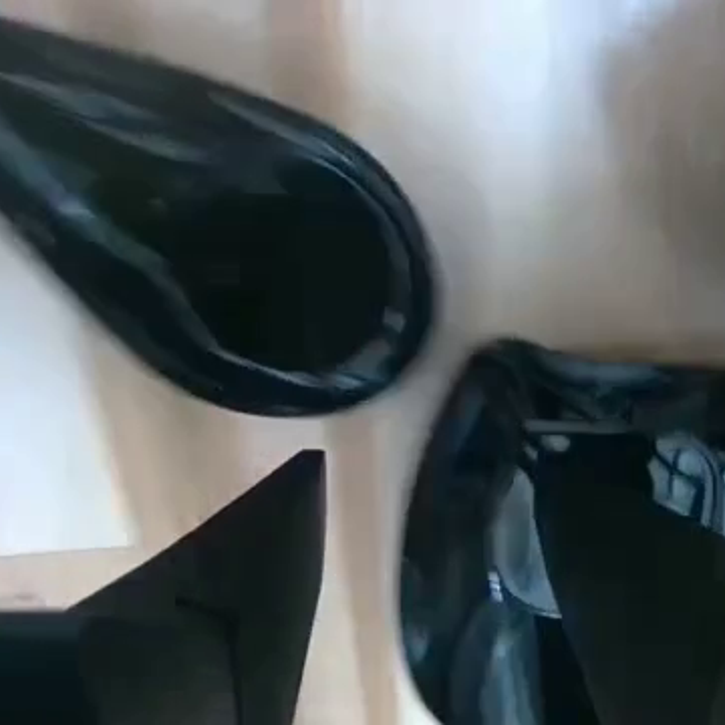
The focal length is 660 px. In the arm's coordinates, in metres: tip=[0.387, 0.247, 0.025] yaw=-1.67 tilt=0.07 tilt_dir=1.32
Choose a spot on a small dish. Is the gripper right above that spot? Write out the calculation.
Small dish: at (671, 444)
Spot straight below the gripper: (435, 475)
Offset right in the picture: about 0.035 m
Offset up in the picture: about 0.011 m
Picture right, in the arm's axes = (cos(yaw), sin(yaw)) = (cos(-1.67), sin(-1.67)) = (-0.099, -0.995)
Picture up, in the arm's axes = (-sin(yaw), cos(yaw)) = (0.995, -0.099)
Move = offset right * picture right + offset up * picture up = 0.035 * (-0.099, -0.995) + 0.011 * (0.995, -0.099) = (0.007, -0.036) m
Goal = tip + move = (0.387, 0.247) + (0.007, -0.036) = (0.394, 0.211) m
Length of the move = sqrt(0.007^2 + (-0.036)^2) = 0.037 m
Lined up (within 0.02 m)? 0.037 >= 0.02, so no
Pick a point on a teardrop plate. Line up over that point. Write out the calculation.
Teardrop plate: at (210, 224)
Spot straight below the gripper: (435, 475)
Offset right in the picture: about -0.035 m
Offset up in the picture: about 0.042 m
Picture right, in the arm's axes = (cos(yaw), sin(yaw)) = (cos(-1.67), sin(-1.67)) = (-0.099, -0.995)
Picture up, in the arm's axes = (-sin(yaw), cos(yaw)) = (0.995, -0.099)
Move = offset right * picture right + offset up * picture up = -0.035 * (-0.099, -0.995) + 0.042 * (0.995, -0.099) = (0.045, 0.031) m
Goal = tip + move = (0.387, 0.247) + (0.045, 0.031) = (0.432, 0.278) m
Length of the move = sqrt(0.045^2 + 0.031^2) = 0.055 m
Lined up before the move (within 0.02 m)? 0.055 >= 0.02, so no
